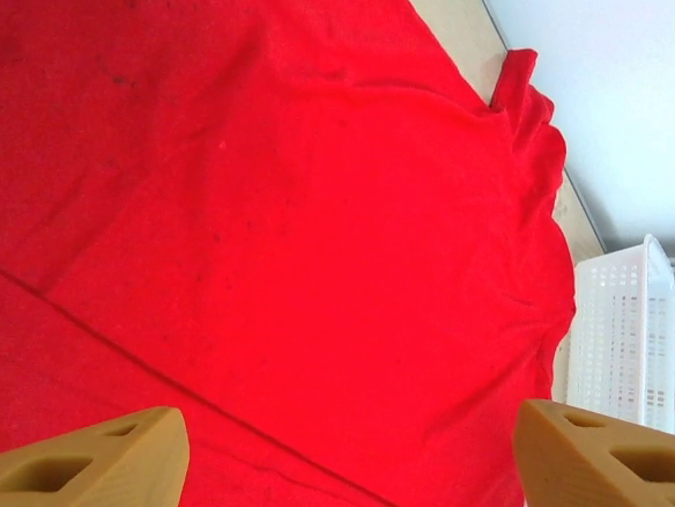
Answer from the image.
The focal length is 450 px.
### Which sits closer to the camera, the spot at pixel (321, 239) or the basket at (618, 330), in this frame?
The spot at pixel (321, 239).

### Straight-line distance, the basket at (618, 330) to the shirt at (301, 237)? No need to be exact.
21 inches.

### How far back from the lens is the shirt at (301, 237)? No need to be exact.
11 inches.

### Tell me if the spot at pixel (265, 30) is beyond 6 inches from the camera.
Yes.

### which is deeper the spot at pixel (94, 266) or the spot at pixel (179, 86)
The spot at pixel (179, 86).

